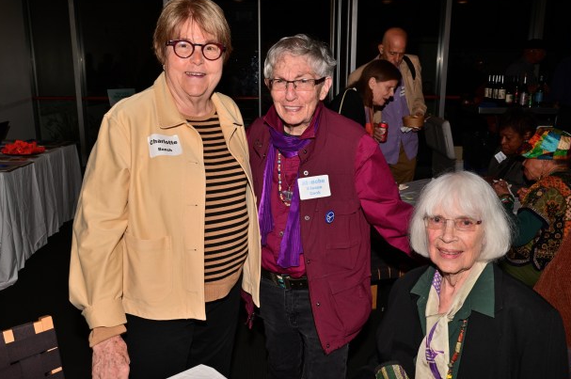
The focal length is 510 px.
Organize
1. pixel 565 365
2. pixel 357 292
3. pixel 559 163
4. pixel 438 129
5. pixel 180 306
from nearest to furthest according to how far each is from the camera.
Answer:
pixel 565 365 < pixel 180 306 < pixel 357 292 < pixel 559 163 < pixel 438 129

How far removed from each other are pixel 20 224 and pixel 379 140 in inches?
118

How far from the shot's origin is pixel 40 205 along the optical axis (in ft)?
15.0

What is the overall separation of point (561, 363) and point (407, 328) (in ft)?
1.41

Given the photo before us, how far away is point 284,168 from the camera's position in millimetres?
1889

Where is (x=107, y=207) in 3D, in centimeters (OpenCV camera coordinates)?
(-51, 5, 146)

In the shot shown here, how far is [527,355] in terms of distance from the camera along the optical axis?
1.35 metres

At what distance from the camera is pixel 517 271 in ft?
8.14

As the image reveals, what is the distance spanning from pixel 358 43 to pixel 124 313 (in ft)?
24.6

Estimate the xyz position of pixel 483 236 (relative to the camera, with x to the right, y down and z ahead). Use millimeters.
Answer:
(593, 140, 1539)

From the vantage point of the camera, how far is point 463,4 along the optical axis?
8.58 meters

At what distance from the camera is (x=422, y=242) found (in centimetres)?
168

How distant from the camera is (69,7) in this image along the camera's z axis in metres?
7.80

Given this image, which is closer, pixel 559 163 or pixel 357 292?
pixel 357 292

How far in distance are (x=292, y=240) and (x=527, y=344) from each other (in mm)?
792

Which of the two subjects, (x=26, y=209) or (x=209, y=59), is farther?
(x=26, y=209)

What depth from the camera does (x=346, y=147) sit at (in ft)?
5.90

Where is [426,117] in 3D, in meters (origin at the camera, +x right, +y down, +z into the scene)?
(1.20, -0.62, 4.39)

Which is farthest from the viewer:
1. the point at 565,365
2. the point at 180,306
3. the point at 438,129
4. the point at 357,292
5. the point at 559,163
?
the point at 438,129

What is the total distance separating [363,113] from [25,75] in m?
6.75

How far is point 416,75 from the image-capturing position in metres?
4.70

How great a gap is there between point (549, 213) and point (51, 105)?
26.7 ft

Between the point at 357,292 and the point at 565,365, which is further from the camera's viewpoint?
the point at 357,292
